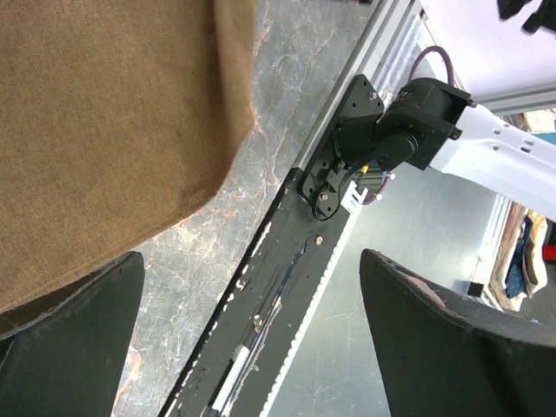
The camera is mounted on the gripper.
Estimate how far point (340, 385) lies from point (516, 321) in the physical scene.
[A] 58.7 inches [B] 19.3 inches [C] 33.7 inches
B

Please report the distance between the lens and point (184, 66).
[A] 13.9 inches [B] 5.1 inches [C] 9.9 inches [D] 7.1 inches
A

Could you estimate how far point (340, 385) is from the camera?
[A] 42.6 inches [B] 20.5 inches [C] 9.8 inches [D] 88.8 inches
B

How much further away from here is point (266, 296) than point (81, 96)?
[A] 20.2 inches [B] 2.7 inches [C] 5.3 inches [D] 10.4 inches
C

Point (184, 66) is how far from point (386, 63)?
[A] 24.4 inches [B] 7.3 inches [C] 13.3 inches [D] 4.0 inches
C

Ranking point (516, 321) and point (68, 71) by distance from the camera, which comes out farther?
[A] point (68, 71) [B] point (516, 321)
A

Report the depth value at point (386, 63).
[A] 22.3 inches [B] 10.9 inches
A

Could you work out the distance between point (266, 296) and point (81, 96)?
[A] 10.9 inches [B] 4.0 inches [C] 6.6 inches [D] 2.5 inches
A

